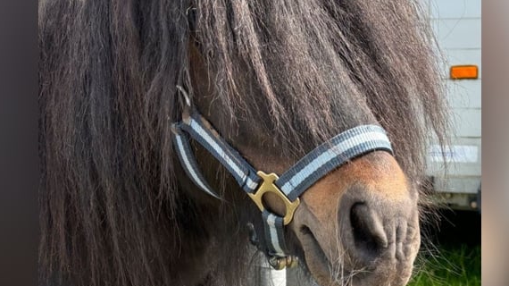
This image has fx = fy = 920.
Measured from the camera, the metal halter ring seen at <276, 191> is 88 cm away.
